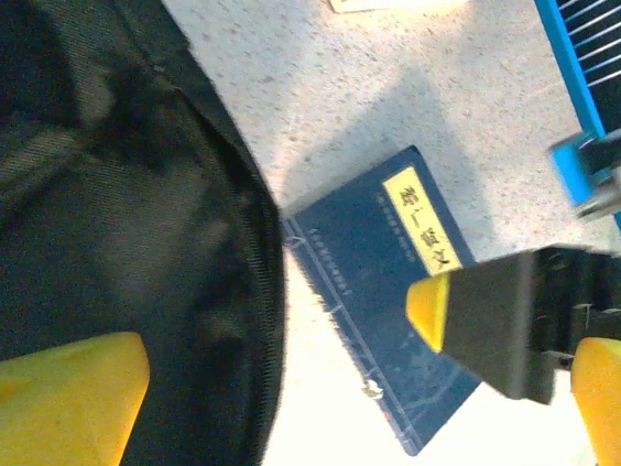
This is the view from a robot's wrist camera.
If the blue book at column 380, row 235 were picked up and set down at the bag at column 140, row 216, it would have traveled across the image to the left.
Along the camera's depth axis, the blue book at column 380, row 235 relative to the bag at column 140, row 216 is farther.
